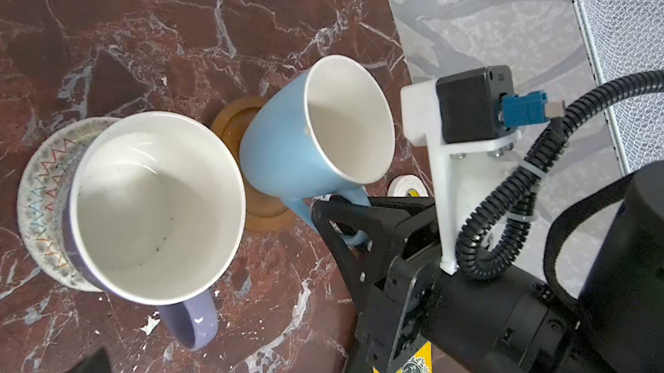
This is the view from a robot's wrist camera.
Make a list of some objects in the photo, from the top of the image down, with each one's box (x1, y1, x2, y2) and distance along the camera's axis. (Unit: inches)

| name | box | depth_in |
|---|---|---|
| round wooden coaster | [211, 97, 296, 231] | 12.6 |
| white and purple mug | [62, 112, 246, 350] | 10.5 |
| patterned round coaster | [17, 117, 120, 291] | 9.0 |

